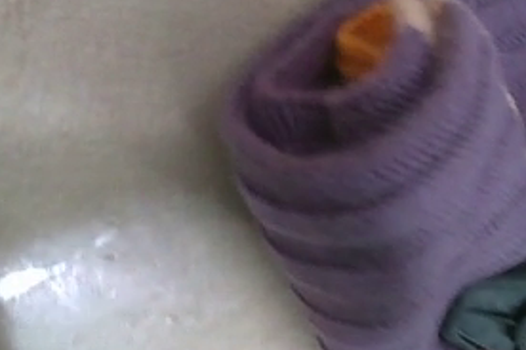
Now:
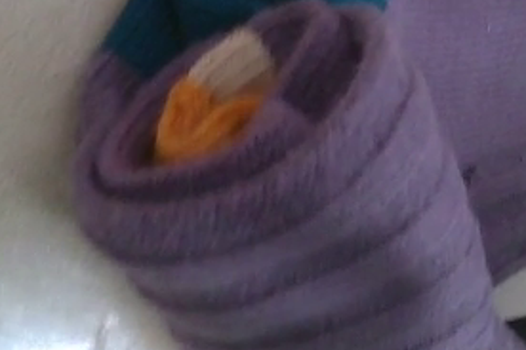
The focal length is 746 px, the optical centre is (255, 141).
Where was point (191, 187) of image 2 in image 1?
moved
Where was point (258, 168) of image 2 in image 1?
moved
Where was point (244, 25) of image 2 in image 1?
moved
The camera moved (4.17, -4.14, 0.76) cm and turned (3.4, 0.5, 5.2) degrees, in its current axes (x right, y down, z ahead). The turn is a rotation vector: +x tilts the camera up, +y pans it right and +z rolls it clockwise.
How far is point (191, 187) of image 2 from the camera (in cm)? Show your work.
Match in image 1: it moved, so can't triangulate
Depth by eye ~ 9.8 cm
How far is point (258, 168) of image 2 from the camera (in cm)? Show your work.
Match in image 1: it moved, so can't triangulate
Depth by eye ~ 9.6 cm
